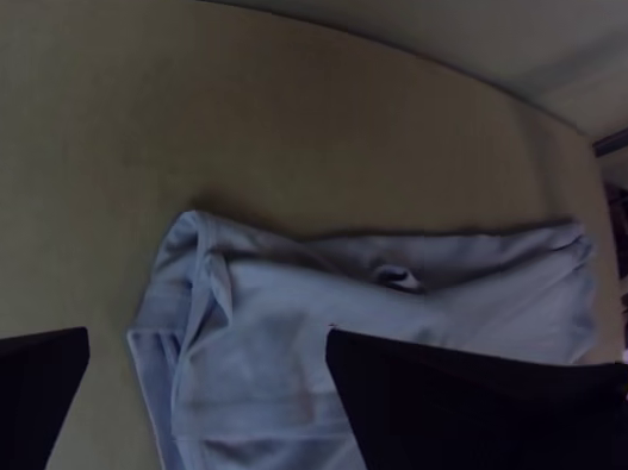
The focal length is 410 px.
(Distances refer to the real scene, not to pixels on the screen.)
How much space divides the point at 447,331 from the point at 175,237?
210 mm

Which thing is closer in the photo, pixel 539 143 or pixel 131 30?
pixel 131 30

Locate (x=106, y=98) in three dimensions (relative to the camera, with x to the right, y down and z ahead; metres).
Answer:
(-0.125, -0.087, 0.223)

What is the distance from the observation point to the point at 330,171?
306mm

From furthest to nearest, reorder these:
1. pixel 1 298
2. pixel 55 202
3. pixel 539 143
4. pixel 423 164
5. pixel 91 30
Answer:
pixel 539 143
pixel 423 164
pixel 91 30
pixel 55 202
pixel 1 298

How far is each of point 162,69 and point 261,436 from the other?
0.811 ft

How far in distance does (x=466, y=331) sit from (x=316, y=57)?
10.22 inches

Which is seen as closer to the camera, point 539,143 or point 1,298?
point 1,298

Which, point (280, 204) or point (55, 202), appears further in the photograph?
point (280, 204)

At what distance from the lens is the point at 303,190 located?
0.945 ft

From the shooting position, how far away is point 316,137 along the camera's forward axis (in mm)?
307

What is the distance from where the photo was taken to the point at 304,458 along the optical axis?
0.799ft

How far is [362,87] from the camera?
0.353 meters

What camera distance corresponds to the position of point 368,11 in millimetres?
351

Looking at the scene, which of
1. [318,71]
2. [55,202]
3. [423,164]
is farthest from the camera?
[423,164]

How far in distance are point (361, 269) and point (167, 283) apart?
13.9 centimetres

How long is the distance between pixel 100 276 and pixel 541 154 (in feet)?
2.040

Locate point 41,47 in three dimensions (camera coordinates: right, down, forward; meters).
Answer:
(-0.168, -0.126, 0.203)

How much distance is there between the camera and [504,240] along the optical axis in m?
0.421

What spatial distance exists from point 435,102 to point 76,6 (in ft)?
1.171

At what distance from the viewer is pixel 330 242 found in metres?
0.288

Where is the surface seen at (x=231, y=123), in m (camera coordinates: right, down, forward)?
(-0.054, -0.076, 0.268)

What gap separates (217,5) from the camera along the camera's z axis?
0.287 metres
